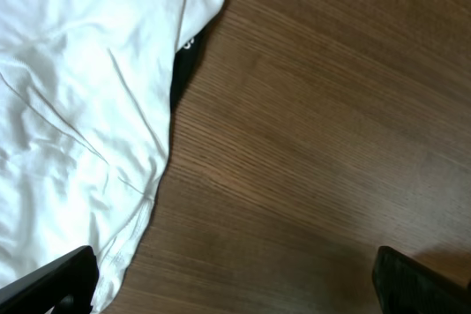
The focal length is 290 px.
From fingertips to the white garment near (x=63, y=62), what's the distance?
About 15.0 centimetres
